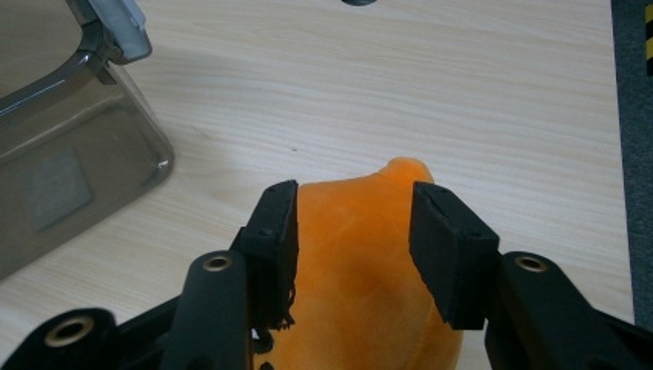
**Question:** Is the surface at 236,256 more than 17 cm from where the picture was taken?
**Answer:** no

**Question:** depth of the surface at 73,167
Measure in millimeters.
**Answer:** 291 mm

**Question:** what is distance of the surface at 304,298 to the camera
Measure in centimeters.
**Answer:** 12.4 cm

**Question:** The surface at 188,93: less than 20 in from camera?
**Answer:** yes

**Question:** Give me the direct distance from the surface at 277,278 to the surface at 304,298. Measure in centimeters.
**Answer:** 5.5 cm

